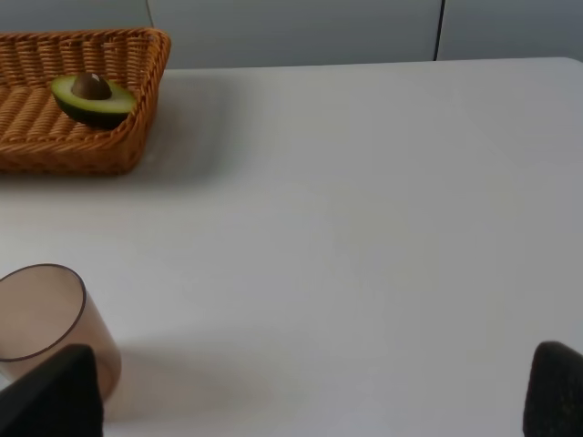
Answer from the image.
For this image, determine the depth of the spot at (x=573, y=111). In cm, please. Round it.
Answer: Roughly 57 centimetres.
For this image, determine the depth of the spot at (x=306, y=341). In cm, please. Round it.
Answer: Roughly 41 centimetres.
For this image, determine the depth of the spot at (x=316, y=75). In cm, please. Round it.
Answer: Roughly 64 centimetres.
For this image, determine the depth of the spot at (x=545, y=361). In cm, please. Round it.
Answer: Roughly 11 centimetres.
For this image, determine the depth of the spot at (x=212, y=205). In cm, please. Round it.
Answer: Roughly 51 centimetres.
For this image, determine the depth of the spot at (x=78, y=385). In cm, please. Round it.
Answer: Roughly 11 centimetres.
